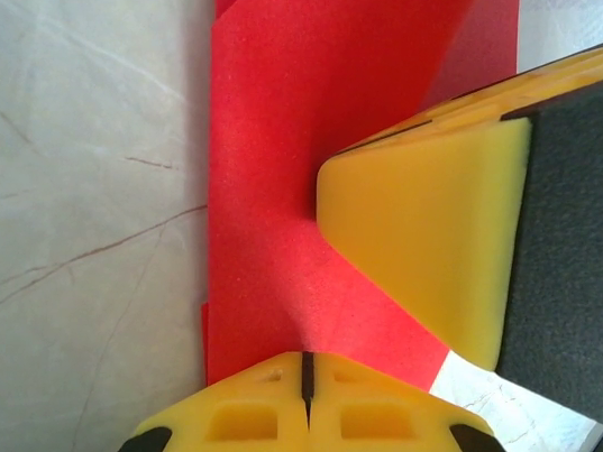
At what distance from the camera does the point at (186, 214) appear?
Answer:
About 7.0cm
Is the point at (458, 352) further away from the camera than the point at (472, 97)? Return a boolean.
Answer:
False
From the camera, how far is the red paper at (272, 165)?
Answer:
About 7.5cm
